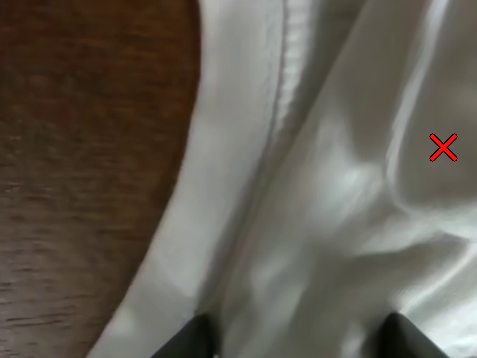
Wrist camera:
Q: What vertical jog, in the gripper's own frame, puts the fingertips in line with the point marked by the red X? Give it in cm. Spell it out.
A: four centimetres up
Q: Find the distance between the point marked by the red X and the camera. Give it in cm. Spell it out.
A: nine centimetres
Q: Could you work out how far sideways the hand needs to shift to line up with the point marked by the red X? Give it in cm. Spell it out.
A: three centimetres right
